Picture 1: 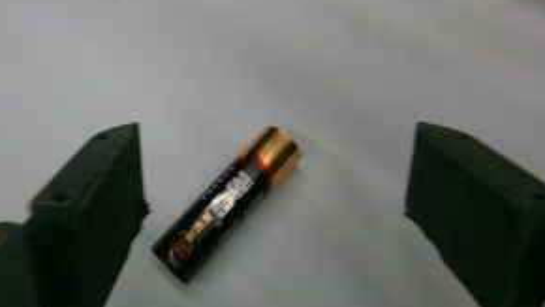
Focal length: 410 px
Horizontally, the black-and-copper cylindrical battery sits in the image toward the left.
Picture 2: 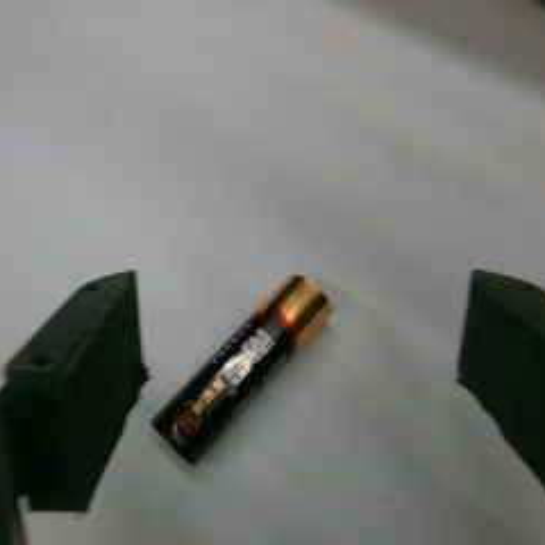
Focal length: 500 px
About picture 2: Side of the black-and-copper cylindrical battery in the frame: left.
